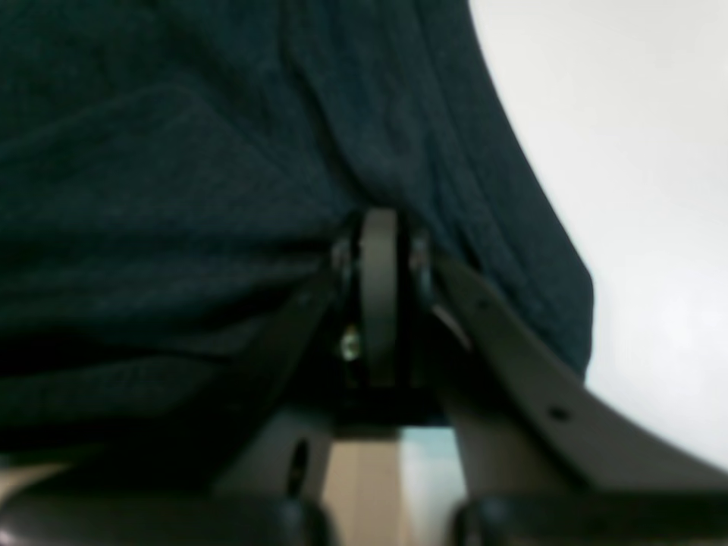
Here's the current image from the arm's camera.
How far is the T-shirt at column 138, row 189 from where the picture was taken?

about 12.7 cm

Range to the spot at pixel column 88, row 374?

about 11.9 cm

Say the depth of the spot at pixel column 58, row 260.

about 12.5 cm

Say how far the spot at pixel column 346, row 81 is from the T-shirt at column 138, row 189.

about 7.0 cm

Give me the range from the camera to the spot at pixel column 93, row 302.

about 12.0 cm

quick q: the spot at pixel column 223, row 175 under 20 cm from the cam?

yes

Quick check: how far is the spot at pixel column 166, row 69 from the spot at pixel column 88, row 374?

about 9.3 cm

